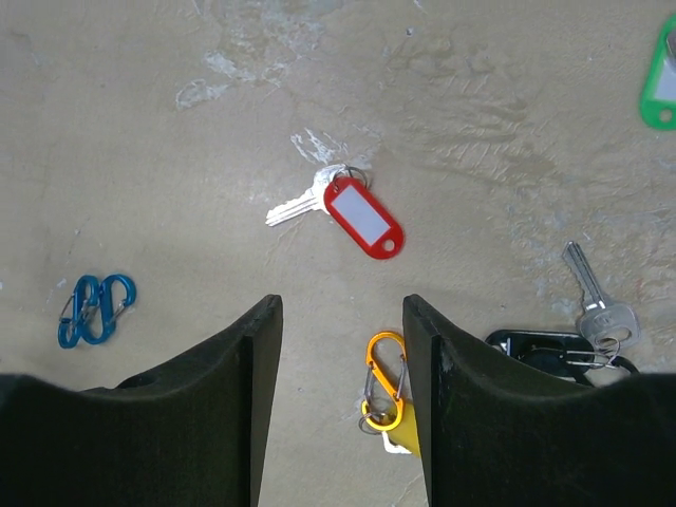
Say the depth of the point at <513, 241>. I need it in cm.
About 19.6 centimeters

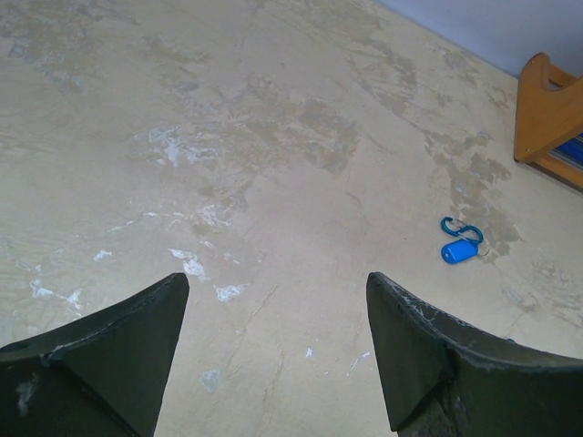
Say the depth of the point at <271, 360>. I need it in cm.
About 29.7 centimeters

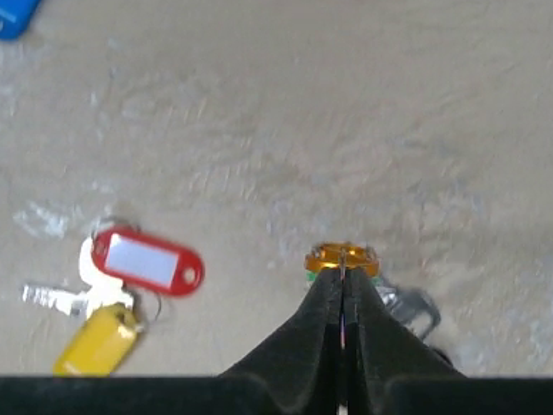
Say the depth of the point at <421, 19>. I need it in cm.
About 23.4 centimeters

